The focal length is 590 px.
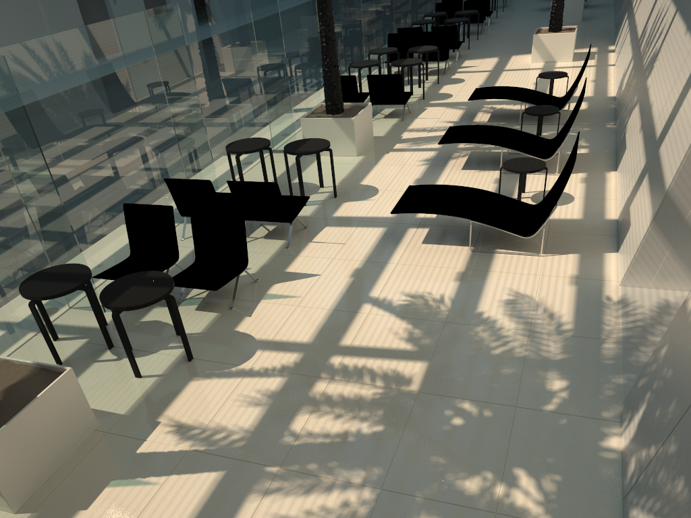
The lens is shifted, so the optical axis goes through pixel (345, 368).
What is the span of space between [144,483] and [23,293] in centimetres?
246

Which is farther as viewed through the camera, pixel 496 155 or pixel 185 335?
pixel 496 155

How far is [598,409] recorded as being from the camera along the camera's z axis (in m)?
4.75

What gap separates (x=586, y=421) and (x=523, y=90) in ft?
29.1

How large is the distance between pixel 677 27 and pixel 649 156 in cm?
226

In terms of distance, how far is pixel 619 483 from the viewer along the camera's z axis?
4.14m

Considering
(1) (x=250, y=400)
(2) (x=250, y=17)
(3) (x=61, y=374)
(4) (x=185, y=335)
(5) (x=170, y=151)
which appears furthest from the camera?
(2) (x=250, y=17)

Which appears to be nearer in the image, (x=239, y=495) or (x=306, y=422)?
(x=239, y=495)

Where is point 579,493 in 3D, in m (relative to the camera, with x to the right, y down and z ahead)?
(1.63, 0.87, 4.10)

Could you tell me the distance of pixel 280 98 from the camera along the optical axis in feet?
34.1

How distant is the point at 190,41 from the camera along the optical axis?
27.3 ft

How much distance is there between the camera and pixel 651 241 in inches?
229

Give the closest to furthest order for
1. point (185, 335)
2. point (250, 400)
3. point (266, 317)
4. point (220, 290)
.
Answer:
1. point (250, 400)
2. point (185, 335)
3. point (266, 317)
4. point (220, 290)

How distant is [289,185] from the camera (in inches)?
355

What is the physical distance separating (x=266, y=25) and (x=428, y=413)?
8.00 m

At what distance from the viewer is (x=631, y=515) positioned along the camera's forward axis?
12.3ft

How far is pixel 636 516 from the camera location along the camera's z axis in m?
3.68

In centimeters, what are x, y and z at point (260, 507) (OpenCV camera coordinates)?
(-61, 101, 426)

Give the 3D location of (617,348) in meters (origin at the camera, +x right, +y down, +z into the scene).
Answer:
(2.48, -0.18, 5.36)

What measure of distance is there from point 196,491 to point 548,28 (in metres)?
15.5

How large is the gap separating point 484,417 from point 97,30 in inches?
242

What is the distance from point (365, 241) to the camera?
762 centimetres

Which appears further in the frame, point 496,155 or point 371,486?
point 496,155
